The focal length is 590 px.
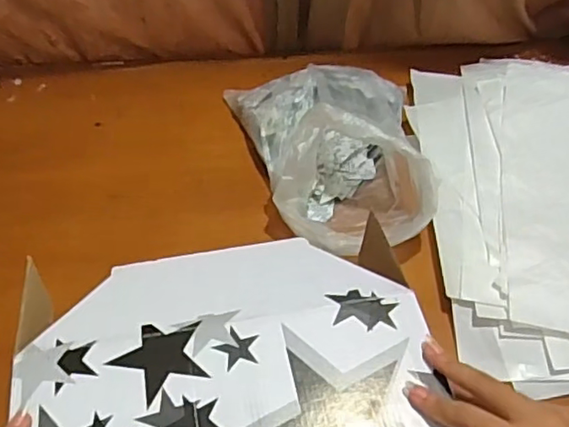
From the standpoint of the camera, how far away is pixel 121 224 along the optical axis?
2.130 feet

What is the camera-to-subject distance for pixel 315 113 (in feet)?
1.96

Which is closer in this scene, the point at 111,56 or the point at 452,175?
the point at 452,175

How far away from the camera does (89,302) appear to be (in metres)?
0.43

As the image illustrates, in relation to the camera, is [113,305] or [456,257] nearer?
[113,305]

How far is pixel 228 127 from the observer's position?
0.73 meters

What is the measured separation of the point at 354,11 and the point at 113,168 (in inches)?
15.00

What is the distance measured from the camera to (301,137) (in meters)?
0.61

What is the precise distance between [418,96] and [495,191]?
0.560 ft

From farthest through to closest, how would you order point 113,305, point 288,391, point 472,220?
point 472,220 → point 113,305 → point 288,391

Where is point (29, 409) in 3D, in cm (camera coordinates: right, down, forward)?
(-15.8, 12.2, 36.9)

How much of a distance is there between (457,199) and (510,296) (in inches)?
5.08

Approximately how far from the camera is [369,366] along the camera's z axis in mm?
396

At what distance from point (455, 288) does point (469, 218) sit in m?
0.09

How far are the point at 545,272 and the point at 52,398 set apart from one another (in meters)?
0.46

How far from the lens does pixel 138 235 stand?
64.7cm

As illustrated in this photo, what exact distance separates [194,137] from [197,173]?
52 millimetres

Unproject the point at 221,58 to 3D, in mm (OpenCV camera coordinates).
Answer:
(-87, -215, 824)

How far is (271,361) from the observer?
39.5 cm

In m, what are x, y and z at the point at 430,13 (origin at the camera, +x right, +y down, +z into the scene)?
(0.189, -0.259, 0.769)

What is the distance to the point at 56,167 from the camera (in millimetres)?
667

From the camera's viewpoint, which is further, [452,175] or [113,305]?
[452,175]

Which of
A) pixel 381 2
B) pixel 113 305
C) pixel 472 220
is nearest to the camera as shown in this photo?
pixel 113 305
